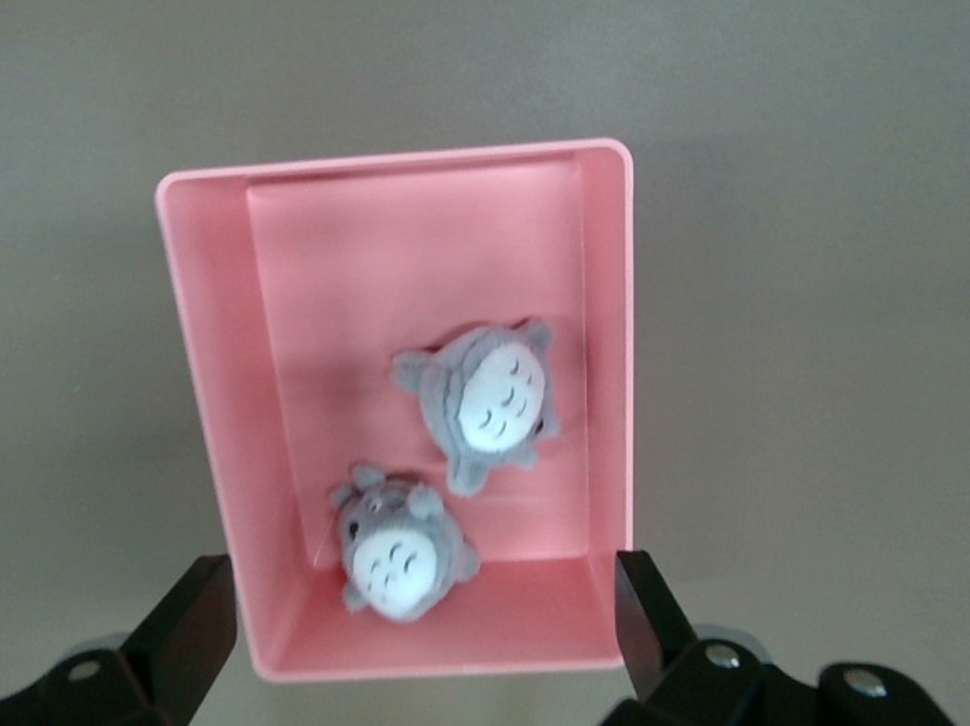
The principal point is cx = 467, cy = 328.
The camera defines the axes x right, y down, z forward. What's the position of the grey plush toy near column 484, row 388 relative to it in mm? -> [10, 35, 382]
